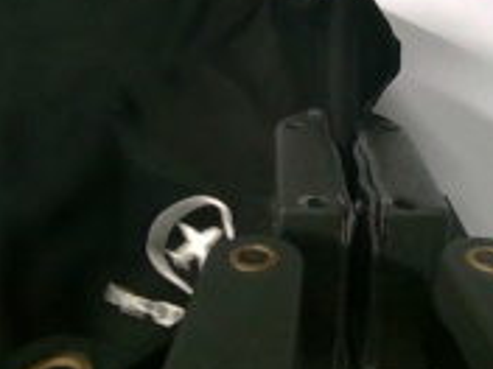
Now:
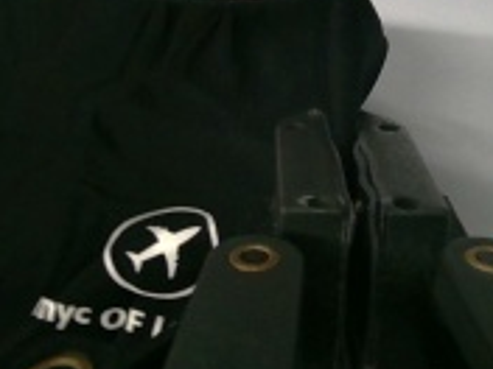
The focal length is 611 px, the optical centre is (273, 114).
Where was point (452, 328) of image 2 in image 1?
on the gripper
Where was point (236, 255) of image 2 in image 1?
on the gripper
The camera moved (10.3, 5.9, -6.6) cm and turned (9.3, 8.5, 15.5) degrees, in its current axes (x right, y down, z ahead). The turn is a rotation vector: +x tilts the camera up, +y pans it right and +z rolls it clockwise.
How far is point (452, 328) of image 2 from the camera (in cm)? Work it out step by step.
In image 1: it moves with the camera, so can't triangulate
Depth by eye ≈ 6.2 cm
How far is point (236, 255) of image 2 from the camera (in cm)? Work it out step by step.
In image 1: it moves with the camera, so can't triangulate
Depth by eye ≈ 7.0 cm
